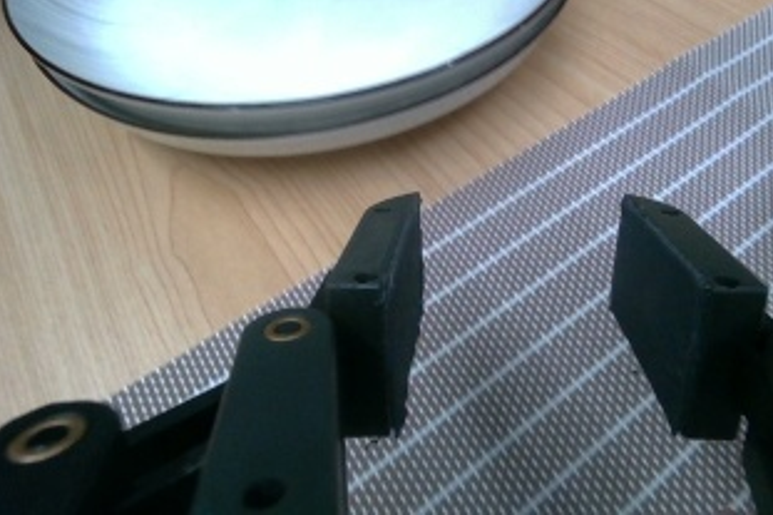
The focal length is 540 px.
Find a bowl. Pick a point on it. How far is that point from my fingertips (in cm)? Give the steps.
Where the fingertips would meet: pixel (509, 247), depth ≈ 11.2 cm
Bowl: pixel (272, 36), depth ≈ 19.1 cm
Forward = object depth − fingertip depth = 19.1 − 11.2 = 7.9 cm
Right of the fingertips ≈ -7.8 cm
Down from the fingertips ≈ -7.0 cm
Distance = √(forward² + right² + down²) = √(7.9² + (-7.8)² + (-7.0)²) = 13.1 cm
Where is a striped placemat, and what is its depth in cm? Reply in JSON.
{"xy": [731, 138], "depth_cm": 17.1}
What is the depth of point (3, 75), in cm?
19.3
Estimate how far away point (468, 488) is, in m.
0.114
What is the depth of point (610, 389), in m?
0.125
